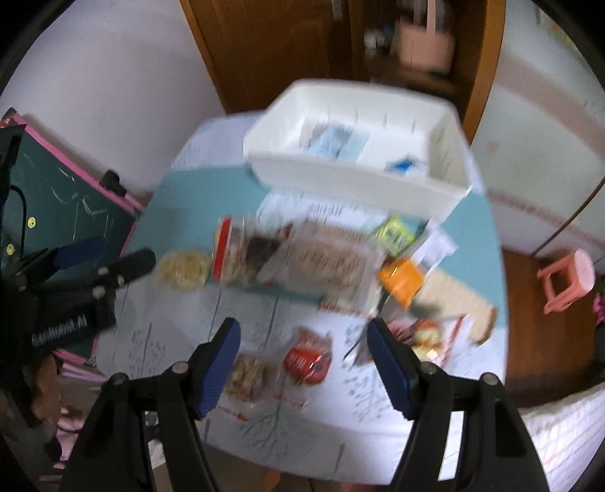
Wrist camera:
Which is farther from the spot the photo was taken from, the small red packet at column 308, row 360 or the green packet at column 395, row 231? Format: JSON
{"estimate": "green packet"}
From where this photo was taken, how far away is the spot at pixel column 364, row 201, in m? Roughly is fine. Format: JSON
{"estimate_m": 0.28}
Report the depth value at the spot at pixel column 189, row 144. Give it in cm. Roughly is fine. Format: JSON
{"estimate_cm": 46}
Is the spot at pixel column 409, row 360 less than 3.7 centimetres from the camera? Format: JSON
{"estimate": false}
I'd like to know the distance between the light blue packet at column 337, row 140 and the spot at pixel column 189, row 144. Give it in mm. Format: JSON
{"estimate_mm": 357}
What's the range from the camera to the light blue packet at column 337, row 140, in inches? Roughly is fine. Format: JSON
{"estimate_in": 13}
